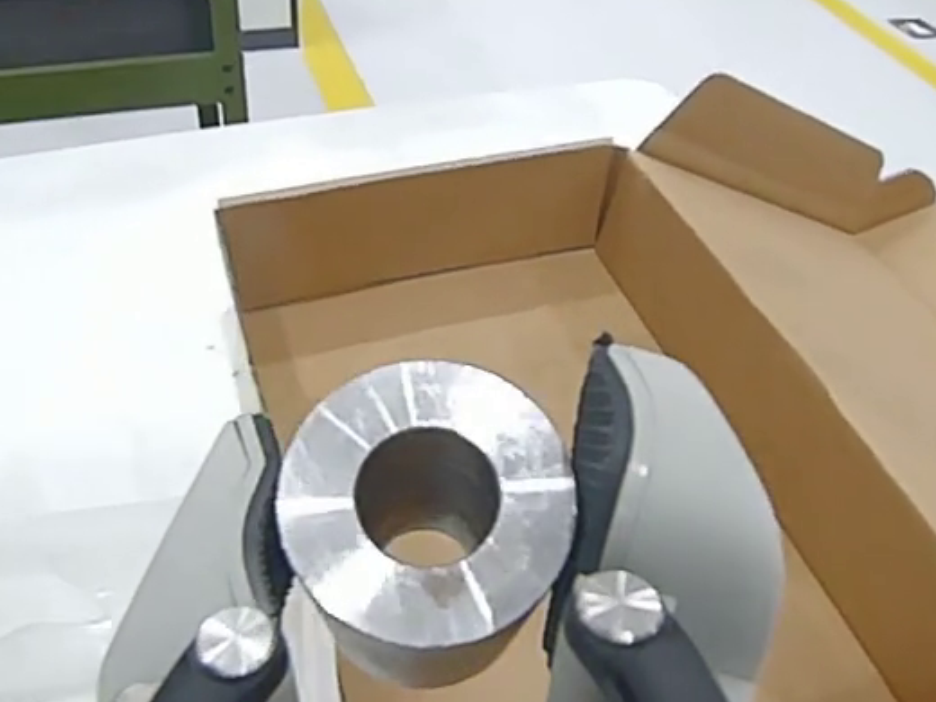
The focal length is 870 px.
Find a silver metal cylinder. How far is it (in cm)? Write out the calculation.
Location: (315, 495)
Edges: (348, 384), (508, 634)
Apparent size = √((508 - 348)² + (634 - 384)²) = 297 px
Physical size ≈ 3.8 cm
Distance = focal length × physical size / apparent size = 870 × 3.8 / 297 = 11.1 cm
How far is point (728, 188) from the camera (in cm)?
47.8
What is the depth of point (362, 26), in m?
2.019
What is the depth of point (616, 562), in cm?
10.2
